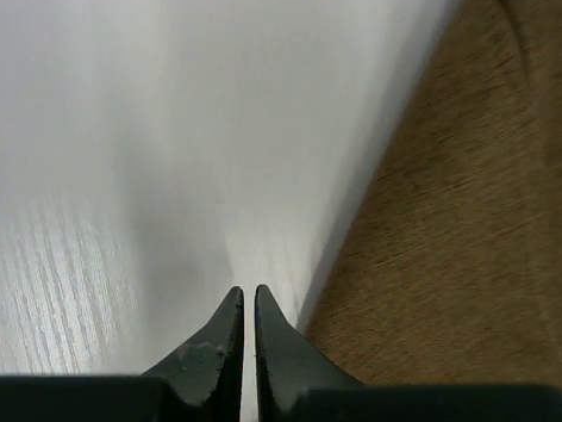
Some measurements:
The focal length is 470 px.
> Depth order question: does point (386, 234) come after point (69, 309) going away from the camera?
yep
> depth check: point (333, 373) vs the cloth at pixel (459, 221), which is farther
Between point (333, 373) and the cloth at pixel (459, 221), the object deeper in the scene is the cloth at pixel (459, 221).
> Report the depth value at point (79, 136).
Seen from the camera, point (79, 136) lies at a depth of 14.9 cm.
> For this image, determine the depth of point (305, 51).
From the viewpoint of this photo, point (305, 51) is 16.8 cm away.
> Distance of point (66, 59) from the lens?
As far as I can tell, point (66, 59) is 14.7 cm from the camera.
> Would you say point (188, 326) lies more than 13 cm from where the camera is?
yep
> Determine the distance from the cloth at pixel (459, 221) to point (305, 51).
The direct distance between the cloth at pixel (459, 221) and point (305, 51) works out to 8.8 cm.
